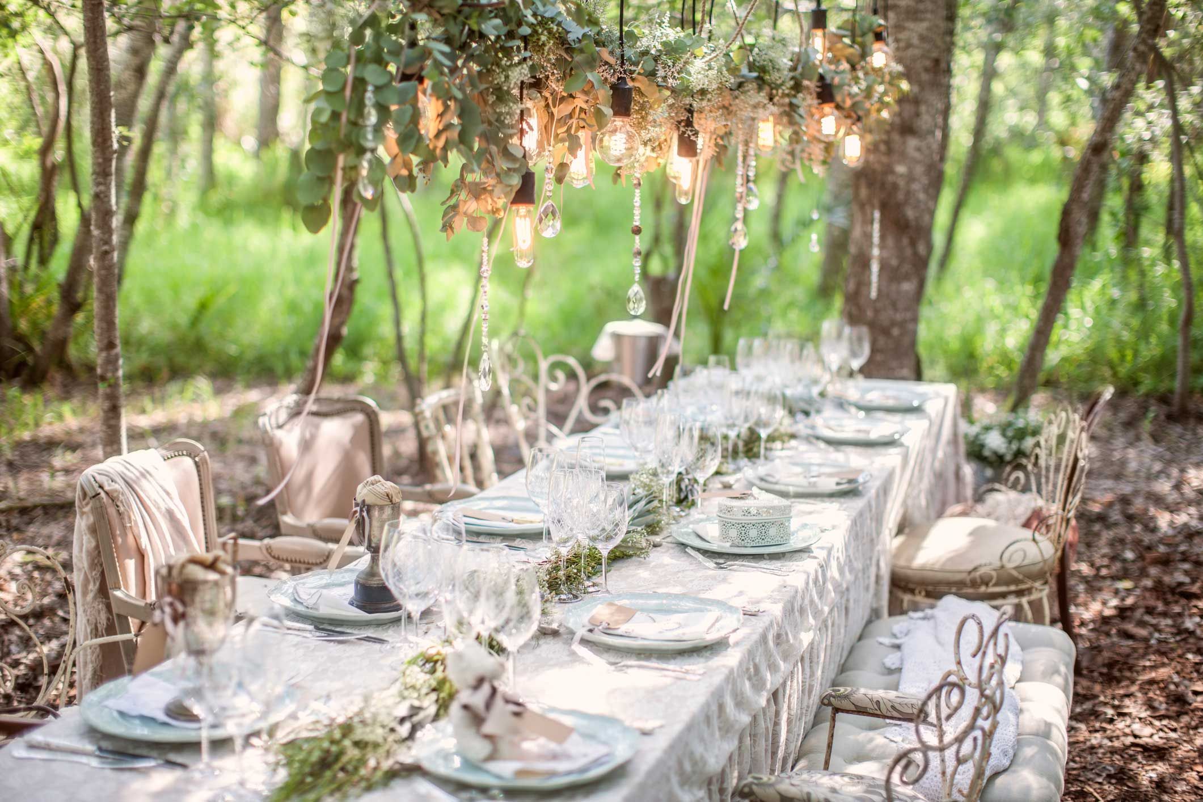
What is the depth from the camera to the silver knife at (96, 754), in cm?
165.7
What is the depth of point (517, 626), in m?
1.790
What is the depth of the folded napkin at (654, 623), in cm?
211.7
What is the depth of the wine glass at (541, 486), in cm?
257.6
